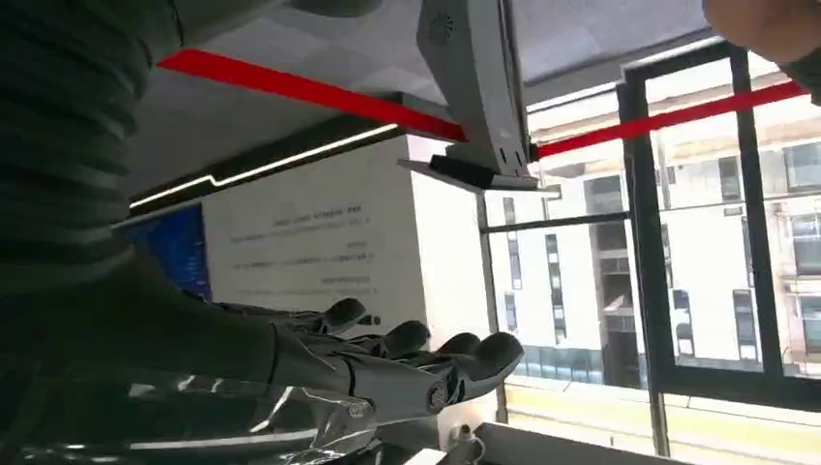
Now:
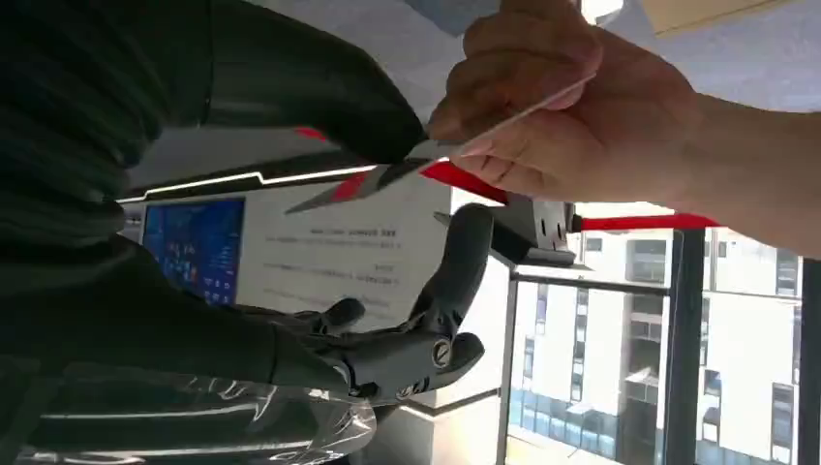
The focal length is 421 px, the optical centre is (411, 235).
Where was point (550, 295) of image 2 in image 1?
[521, 250]
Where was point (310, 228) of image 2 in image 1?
[275, 221]
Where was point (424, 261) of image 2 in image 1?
[396, 228]
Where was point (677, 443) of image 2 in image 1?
[658, 363]
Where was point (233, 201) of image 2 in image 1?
[190, 209]
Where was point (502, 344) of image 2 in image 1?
[485, 305]
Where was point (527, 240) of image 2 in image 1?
[490, 169]
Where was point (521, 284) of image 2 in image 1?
[492, 236]
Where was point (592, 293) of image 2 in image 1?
[559, 239]
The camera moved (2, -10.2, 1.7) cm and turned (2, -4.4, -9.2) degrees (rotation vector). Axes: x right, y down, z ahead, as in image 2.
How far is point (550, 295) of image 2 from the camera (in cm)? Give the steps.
Match in image 1: (521, 250)
Lens distortion: small
Without the rotation = (521, 250) rotated by (-2, 4.4, 9.2) degrees = (551, 286)
Parallax in y = 286 - 295 = -9 px, too small to triangulate
Estimated depth ≈ 366.8 cm
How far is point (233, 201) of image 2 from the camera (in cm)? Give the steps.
Match in image 1: (190, 209)
Lens distortion: small
Without the rotation = (190, 209) rotated by (-2, 4.4, 9.2) degrees = (236, 193)
Parallax in y = 193 - 201 = -8 px, too small to triangulate
Estimated depth ≈ 541.7 cm
